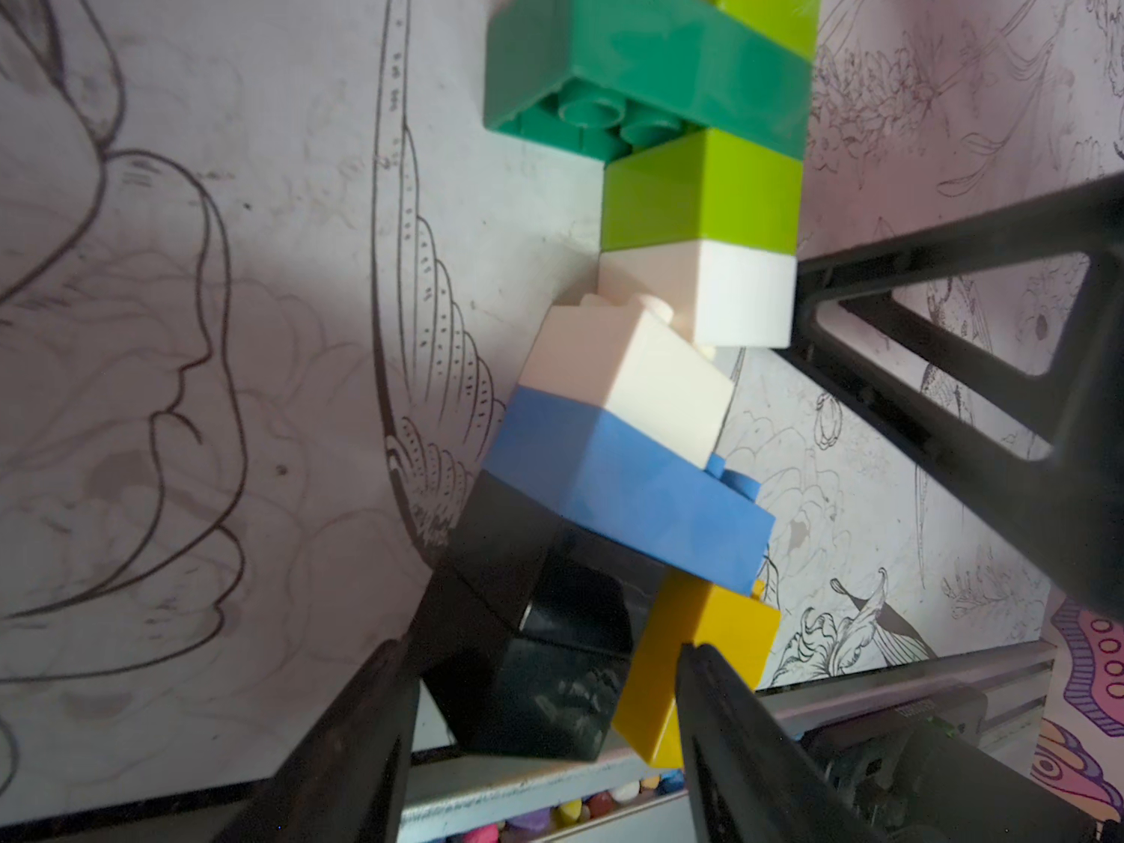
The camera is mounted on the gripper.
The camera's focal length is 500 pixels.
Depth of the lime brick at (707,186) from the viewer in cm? 9.7 cm
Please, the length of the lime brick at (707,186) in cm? 4.3 cm
